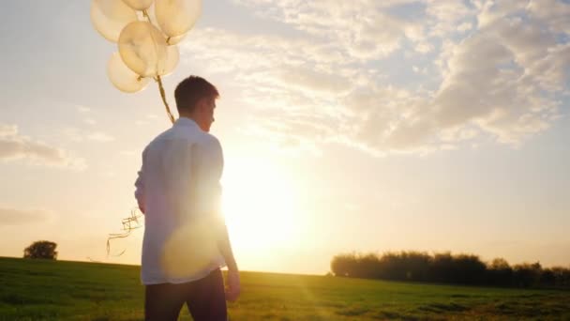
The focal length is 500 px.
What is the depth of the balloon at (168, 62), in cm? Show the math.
Endpoints: (175, 45), (163, 75)
Real span ≈ 36.8 cm
Span in the image = √((175 − 163)² + (75 − 45)²) = 32 px
Distance from the camera = focal length × real span / span in the image = 500 × 36.8 / 32 = 575.0 cm
